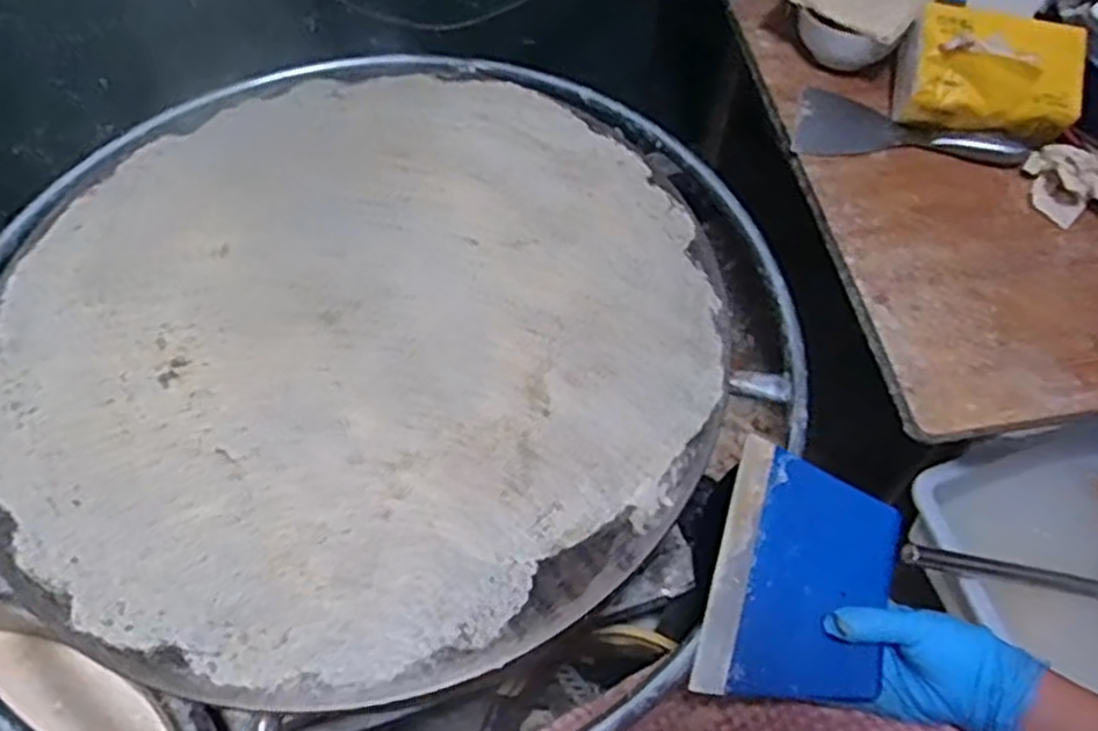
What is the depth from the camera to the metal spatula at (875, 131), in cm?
81.7
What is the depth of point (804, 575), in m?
0.584
